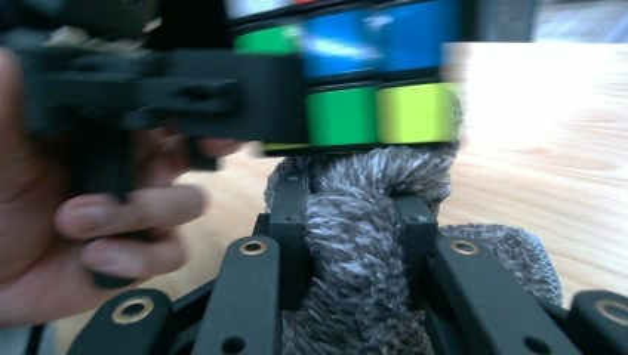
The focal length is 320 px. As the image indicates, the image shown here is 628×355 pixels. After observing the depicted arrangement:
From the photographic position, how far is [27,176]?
11.7 centimetres

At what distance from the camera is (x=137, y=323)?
53mm

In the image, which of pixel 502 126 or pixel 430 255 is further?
pixel 502 126

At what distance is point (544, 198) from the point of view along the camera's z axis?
216 mm

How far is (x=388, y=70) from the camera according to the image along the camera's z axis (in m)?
0.08

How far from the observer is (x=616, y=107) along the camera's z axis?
0.907ft

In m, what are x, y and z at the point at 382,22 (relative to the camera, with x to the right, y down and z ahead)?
(0.017, -0.037, 0.077)

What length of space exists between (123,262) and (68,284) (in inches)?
1.21

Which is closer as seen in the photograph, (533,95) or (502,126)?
(502,126)

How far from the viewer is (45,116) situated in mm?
85

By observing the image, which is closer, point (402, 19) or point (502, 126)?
point (402, 19)

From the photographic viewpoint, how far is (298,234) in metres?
0.07

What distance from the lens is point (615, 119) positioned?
265 millimetres

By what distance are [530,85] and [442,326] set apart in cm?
37.1

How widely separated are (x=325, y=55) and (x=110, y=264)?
0.420 feet

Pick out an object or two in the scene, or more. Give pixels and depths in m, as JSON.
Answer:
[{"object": "grey fluffy cloth", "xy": [363, 244], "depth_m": 0.074}]

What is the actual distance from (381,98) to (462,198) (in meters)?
0.18

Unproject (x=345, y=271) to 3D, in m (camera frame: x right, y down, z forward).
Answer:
(0.007, 0.021, 0.072)
